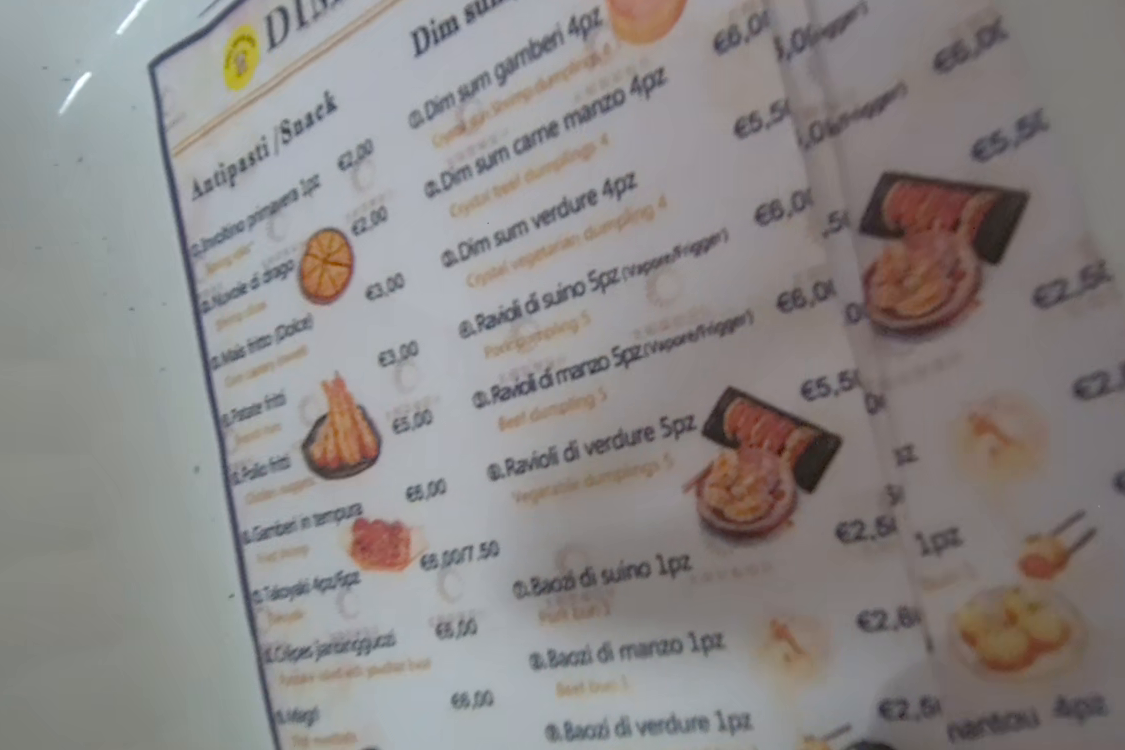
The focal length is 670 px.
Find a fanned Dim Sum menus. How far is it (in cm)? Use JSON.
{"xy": [716, 474], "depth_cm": 10.4}
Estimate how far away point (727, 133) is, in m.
0.100
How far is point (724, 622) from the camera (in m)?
0.105
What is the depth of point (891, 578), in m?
0.095
